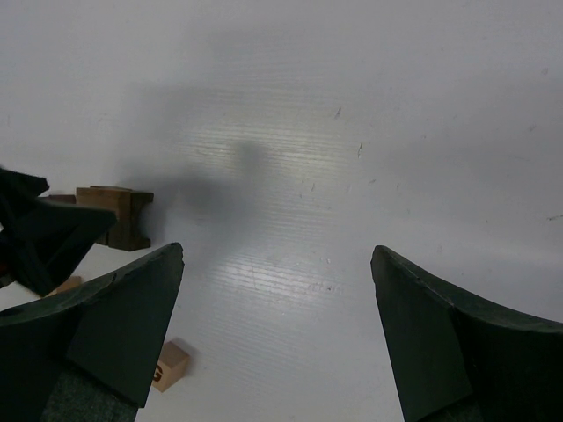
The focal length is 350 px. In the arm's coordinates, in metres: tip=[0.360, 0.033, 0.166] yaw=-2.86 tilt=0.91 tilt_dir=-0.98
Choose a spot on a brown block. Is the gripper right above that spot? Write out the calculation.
Brown block: at (174, 360)
Going straight down, the gripper lands at: (350, 227)
Gap right in the picture ≈ -0.173 m
Gap up in the picture ≈ -0.138 m
Picture right, in the arm's axes = (cos(yaw), sin(yaw)) = (cos(-2.86), sin(-2.86)) = (-0.961, -0.278)
Picture up, in the arm's axes = (-sin(yaw), cos(yaw)) = (0.278, -0.961)
Move = gap right · picture right + gap up · picture up = -0.173 · (-0.961, -0.278) + (-0.138) · (0.278, -0.961) = (0.128, 0.181) m
Goal = tip + move = (0.360, 0.033) + (0.128, 0.181) = (0.488, 0.214) m
Length of the move = √(0.128² + 0.181²) = 0.222 m
Lined up (within 0.02 m)? 0.222 ≥ 0.02, so no
